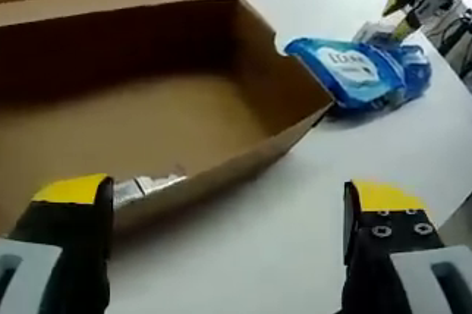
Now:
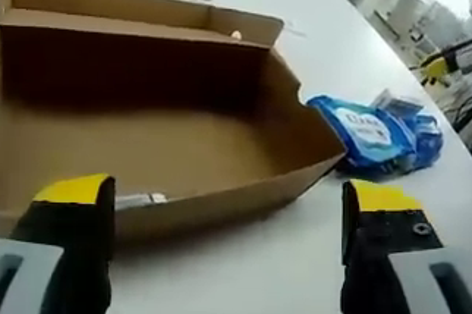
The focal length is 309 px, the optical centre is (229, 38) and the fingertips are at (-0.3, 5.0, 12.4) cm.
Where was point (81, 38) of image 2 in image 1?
[40, 28]
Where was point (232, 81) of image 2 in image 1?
[203, 38]
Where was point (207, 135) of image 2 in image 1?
[187, 102]
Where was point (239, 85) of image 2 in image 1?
[212, 41]
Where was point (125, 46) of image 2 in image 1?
[87, 25]
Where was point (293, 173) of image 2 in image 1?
[279, 135]
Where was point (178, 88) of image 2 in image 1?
[148, 57]
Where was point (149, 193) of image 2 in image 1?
[135, 178]
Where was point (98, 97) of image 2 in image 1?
[68, 83]
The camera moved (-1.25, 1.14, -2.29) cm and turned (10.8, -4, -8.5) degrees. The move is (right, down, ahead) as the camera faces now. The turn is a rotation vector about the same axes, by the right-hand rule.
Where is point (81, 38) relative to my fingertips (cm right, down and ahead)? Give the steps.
In image 1: (40, 28)
Lens distortion: too large to triangulate
Depth by eye ~ 24.0 cm
Right of the camera ~ -12.5 cm
Down from the camera ~ 0.0 cm
From the fingertips = (right, down, depth) - fingertips = (-12.5, 0.0, 24.0) - (-0.3, 5.0, 12.4) = (-12.2, -5.0, 11.6) cm
Would closing now pinch that exact spot? no
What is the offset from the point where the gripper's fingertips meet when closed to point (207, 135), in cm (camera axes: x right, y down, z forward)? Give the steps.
In image 1: (187, 102)
Lens distortion: too large to triangulate
Depth by eye ~ 32.1 cm
Right of the camera ~ -2.4 cm
Down from the camera ~ 10.4 cm
From the fingertips = (right, down, depth) - fingertips = (-2.4, 10.4, 32.1) - (-0.3, 5.0, 12.4) = (-2.1, 5.4, 19.7) cm
Would closing now pinch that exact spot? no
